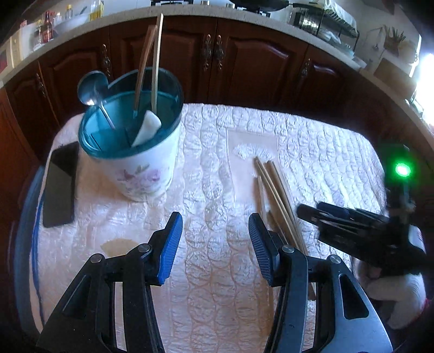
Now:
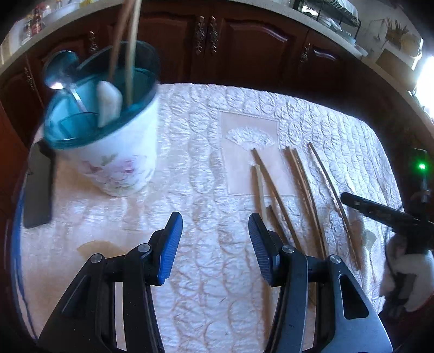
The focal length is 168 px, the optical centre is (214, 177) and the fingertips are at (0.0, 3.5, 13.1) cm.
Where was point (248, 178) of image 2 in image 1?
[251, 188]
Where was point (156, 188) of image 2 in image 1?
[173, 194]
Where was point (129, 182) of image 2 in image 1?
[153, 189]
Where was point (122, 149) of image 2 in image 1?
[153, 162]
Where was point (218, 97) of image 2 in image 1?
[226, 117]
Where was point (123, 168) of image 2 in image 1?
[150, 177]
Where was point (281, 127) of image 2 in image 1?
[281, 143]
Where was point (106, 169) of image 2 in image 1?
[138, 177]
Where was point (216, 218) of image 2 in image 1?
[224, 220]
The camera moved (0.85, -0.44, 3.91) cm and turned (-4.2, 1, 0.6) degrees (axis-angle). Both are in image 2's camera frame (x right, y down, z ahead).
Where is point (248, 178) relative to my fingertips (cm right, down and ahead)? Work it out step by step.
Match in image 1: (251, 188)
Lens distortion: small
Without the rotation = (251, 188) rotated by (4.2, -1, -0.6) degrees = (248, 175)
Parallax in y = 175 − 178 = -3 px, too small to triangulate
Depth ≈ 21.6 cm
Right of the camera = (x − centre x) × depth / focal length = (248 − 214) × 21.6 / 168 = 4.4 cm
Down from the camera = (y − centre y) × depth / focal length = (178 − 177) × 21.6 / 168 = 0.1 cm
From the fingertips = (right, down, depth) − fingertips = (4.4, 0.1, 21.6) − (0.0, 3.5, 13.1) = (4.4, -3.4, 8.5) cm
Between the fingers? no
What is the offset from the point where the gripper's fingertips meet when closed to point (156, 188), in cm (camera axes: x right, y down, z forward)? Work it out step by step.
Match in image 1: (173, 194)
Lens distortion: too large to triangulate
Depth ≈ 19.4 cm
Right of the camera ≈ -7.0 cm
Down from the camera ≈ 1.2 cm
From the fingertips = (right, down, depth) − fingertips = (-7.0, 1.2, 19.4) − (0.0, 3.5, 13.1) = (-7.0, -2.3, 6.3) cm
Between the fingers? no
